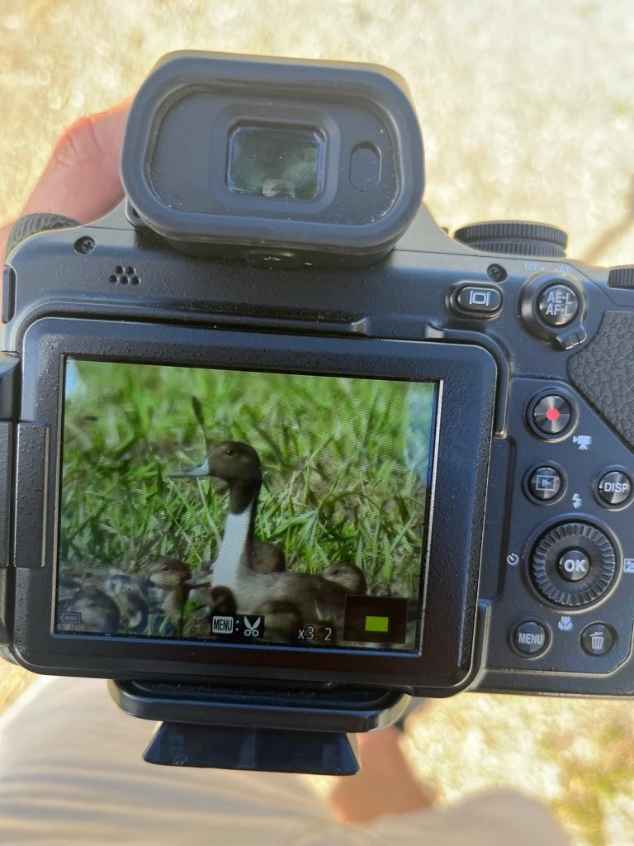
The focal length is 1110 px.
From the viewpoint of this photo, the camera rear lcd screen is 19.9 centimetres away.
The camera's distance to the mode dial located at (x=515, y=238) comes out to 20.8 centimetres.
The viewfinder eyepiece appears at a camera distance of 18.5 centimetres.
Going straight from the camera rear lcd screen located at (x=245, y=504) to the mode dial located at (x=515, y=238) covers 7.0 centimetres.
